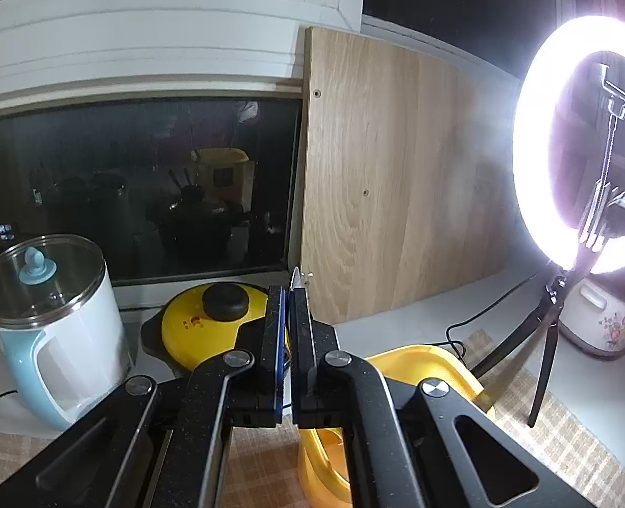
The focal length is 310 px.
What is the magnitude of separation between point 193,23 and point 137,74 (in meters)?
0.08

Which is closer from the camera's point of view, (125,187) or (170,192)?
(125,187)

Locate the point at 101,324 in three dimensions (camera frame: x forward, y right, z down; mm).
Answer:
(268, -215, 80)

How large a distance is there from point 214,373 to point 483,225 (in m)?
0.63

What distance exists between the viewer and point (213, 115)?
14.84 inches

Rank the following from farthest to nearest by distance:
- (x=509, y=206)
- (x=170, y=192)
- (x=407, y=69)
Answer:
1. (x=509, y=206)
2. (x=170, y=192)
3. (x=407, y=69)

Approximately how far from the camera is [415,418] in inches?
2.65

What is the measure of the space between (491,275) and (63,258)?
81.2 cm

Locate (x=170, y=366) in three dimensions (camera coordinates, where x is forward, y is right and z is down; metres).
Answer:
(0.286, -0.142, 0.120)

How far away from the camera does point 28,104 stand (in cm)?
22.6

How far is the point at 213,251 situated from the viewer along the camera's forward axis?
1.606ft

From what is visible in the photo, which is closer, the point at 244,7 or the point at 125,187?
the point at 244,7

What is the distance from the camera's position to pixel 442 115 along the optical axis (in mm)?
423

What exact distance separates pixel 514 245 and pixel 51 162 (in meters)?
0.96

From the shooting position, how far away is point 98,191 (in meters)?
0.36

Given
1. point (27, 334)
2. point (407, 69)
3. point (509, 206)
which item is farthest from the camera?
point (509, 206)

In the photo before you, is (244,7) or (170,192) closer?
(244,7)

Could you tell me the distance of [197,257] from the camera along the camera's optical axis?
19.01 inches

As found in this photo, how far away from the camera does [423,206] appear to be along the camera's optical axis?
18.54 inches

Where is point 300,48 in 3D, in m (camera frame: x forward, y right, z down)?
(0.318, -0.010, -0.244)

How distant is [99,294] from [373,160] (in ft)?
1.20

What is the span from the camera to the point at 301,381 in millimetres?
76

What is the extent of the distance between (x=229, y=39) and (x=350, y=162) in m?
0.21
